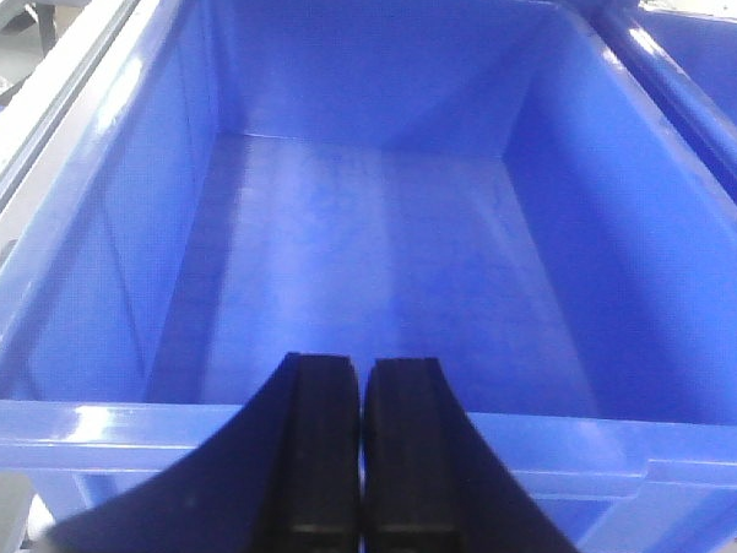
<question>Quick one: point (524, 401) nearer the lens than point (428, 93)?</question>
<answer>Yes.</answer>
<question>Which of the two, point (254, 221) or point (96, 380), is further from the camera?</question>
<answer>Point (254, 221).</answer>
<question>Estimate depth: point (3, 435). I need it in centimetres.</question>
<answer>18.7cm.</answer>
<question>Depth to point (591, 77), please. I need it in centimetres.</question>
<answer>48.0cm.</answer>
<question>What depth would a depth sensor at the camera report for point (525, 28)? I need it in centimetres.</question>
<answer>56.1cm.</answer>
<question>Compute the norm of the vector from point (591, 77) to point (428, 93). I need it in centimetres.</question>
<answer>16.6cm.</answer>
